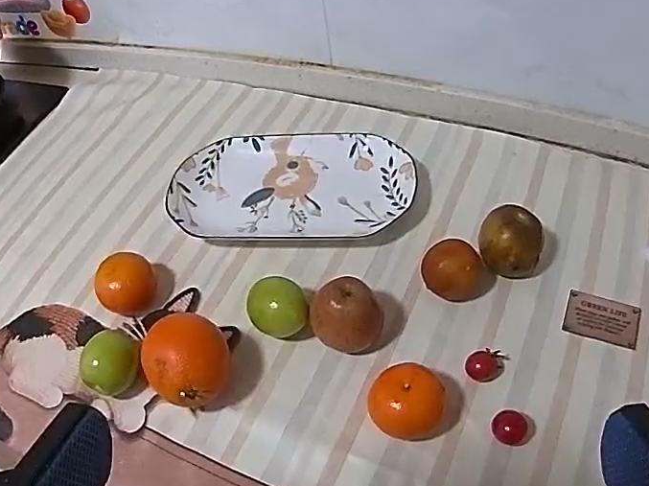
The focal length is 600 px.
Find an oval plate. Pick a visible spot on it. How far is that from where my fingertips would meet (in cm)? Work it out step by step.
Where the fingertips would meet: at (357, 402), depth ≈ 12.9 cm
Oval plate: at (206, 217), depth ≈ 63.7 cm
Ahead = object depth - fingertip depth = 63.7 - 12.9 = 50.8 cm
Right of the fingertips ≈ -16.1 cm
Down from the fingertips ≈ -6.0 cm
Distance = √(ahead² + right² + down²) = √(50.8² + (-16.1)² + (-6.0)²) = 53.6 cm
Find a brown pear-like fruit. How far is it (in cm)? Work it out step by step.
Location: (346, 312)
Edge pixels: (347, 276), (347, 354)
Size in the image = 354 - 276 = 78 px
Actual size ≈ 6.7 cm
Distance = focal length × actual size / size in the image = 600 × 6.7 / 78 = 51.5 cm
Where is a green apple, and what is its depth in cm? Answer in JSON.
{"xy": [107, 362], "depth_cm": 48.8}
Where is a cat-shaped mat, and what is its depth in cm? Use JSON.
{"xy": [30, 355], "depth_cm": 54.6}
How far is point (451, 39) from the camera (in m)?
0.644
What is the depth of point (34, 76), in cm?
91.8
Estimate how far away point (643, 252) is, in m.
0.562
